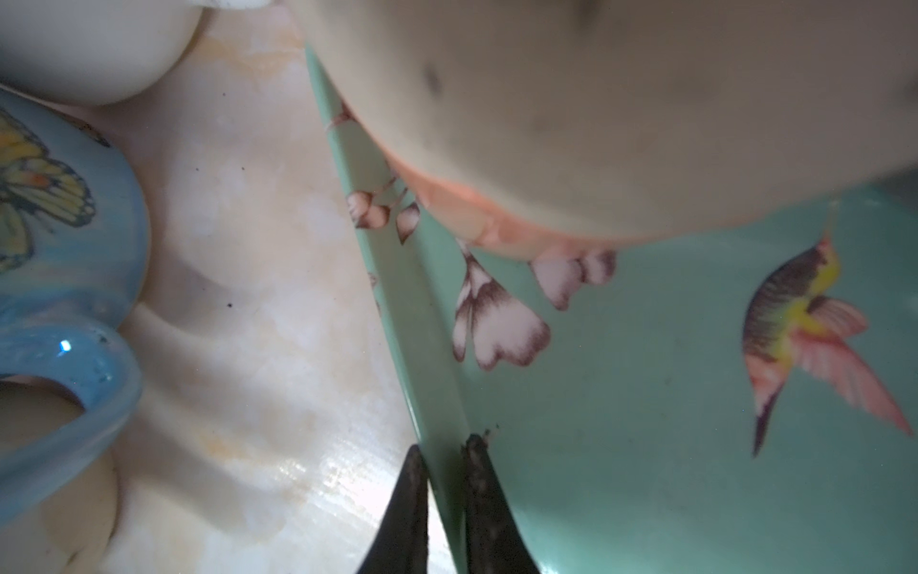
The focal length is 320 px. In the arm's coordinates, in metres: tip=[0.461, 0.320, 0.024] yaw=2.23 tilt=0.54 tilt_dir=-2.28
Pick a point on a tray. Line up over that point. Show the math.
Tray: pixel (607, 359)
Going straight down, the gripper lands at: (441, 456)
Offset right in the picture ≈ 0.049 m
Offset up in the picture ≈ 0.025 m
Picture right, in the arm's axes = (cos(yaw), sin(yaw)) = (cos(2.23), sin(2.23)) = (-0.612, 0.790)
Picture up, in the arm's axes = (-sin(yaw), cos(yaw)) = (-0.790, -0.612)
Move = offset right * picture right + offset up * picture up = 0.049 * (-0.612, 0.790) + 0.025 * (-0.790, -0.612) = (-0.050, 0.023) m
Goal = tip + move = (0.461, 0.320) + (-0.050, 0.023) = (0.411, 0.343) m
Distance to move = sqrt((-0.050)^2 + 0.023^2) = 0.055 m
Already lined up (within 0.02 m)? 0.055 >= 0.02, so no
